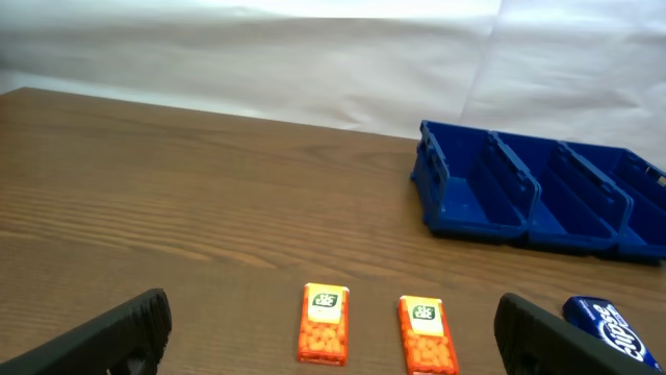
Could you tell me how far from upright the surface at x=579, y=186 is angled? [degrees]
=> 2°
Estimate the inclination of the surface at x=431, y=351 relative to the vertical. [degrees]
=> 88°
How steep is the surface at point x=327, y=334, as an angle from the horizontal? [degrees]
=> 4°
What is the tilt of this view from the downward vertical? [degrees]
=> 57°
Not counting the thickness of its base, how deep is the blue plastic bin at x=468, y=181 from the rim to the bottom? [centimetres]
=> 8 cm
